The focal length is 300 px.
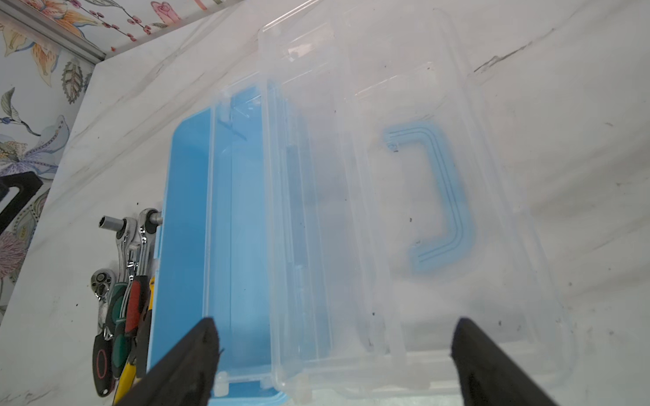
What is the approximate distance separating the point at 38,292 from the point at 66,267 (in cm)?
7.9

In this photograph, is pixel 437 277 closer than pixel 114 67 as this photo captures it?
Yes

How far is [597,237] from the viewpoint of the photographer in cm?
20.8

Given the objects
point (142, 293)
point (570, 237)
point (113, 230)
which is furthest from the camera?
point (113, 230)

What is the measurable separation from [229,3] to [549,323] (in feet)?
2.080

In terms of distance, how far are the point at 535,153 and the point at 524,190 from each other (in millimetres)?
31

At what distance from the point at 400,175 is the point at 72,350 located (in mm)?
519

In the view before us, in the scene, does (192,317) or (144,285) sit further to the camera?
(144,285)

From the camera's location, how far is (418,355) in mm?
247

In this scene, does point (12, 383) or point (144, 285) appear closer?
point (144, 285)

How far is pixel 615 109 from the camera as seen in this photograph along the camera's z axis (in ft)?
0.707

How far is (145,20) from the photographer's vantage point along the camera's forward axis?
0.606 metres

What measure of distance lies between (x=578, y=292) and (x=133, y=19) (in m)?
0.825

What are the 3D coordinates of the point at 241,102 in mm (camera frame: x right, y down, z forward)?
(-95, -108, 328)

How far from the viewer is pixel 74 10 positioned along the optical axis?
1.958 feet

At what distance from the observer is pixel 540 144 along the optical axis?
0.769ft

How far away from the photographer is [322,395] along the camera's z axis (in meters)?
0.277

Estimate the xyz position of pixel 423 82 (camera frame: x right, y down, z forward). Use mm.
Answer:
(102, -118, 294)

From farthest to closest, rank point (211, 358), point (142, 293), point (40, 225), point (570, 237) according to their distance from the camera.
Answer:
point (40, 225) > point (142, 293) > point (570, 237) > point (211, 358)

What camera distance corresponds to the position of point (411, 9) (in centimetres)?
31.9

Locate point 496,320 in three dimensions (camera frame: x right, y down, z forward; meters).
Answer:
(0.128, 0.080, 0.227)

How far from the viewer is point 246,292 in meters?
0.335

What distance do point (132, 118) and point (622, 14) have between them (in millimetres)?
686
